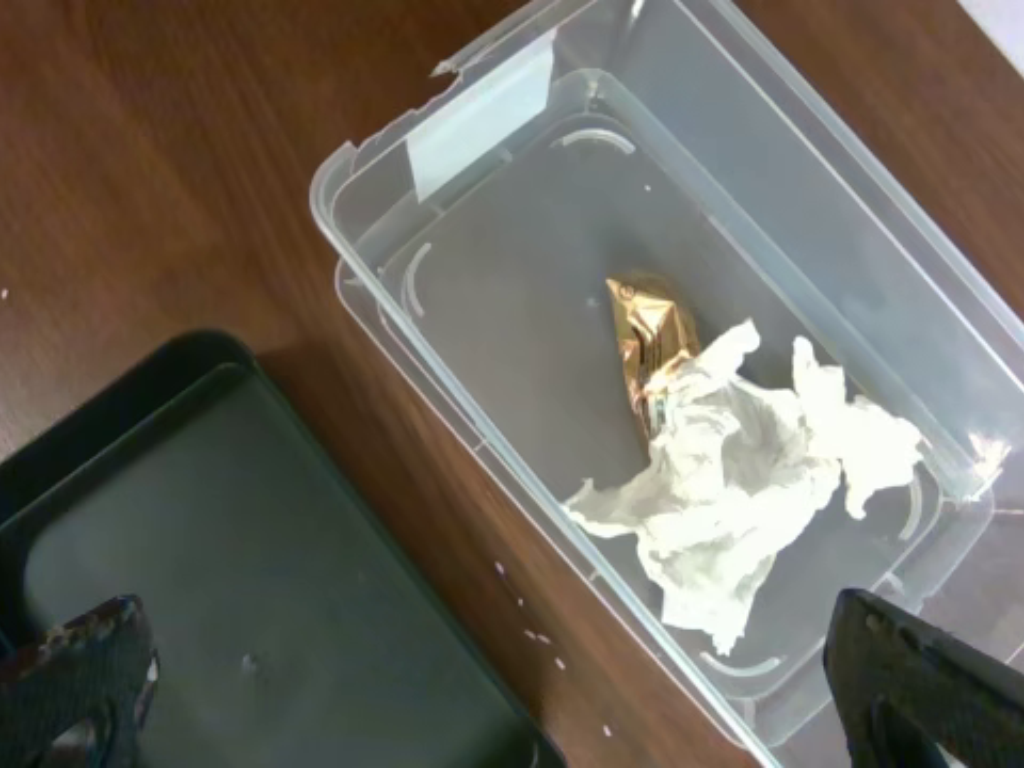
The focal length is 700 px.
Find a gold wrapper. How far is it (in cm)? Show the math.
Location: (653, 321)
Edge pixels: (621, 360), (698, 345)
Apparent span = √((698 − 621)² + (360 − 345)²) = 78 px
True span ≈ 3.8 cm
Distance from the camera = focal length × true span ÷ apparent span = 700 × 3.8 ÷ 78 = 34.1 cm
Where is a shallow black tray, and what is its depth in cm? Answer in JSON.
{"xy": [180, 502], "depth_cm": 33.6}
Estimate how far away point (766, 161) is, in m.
0.328
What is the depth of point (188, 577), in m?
0.332
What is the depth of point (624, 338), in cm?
34.5
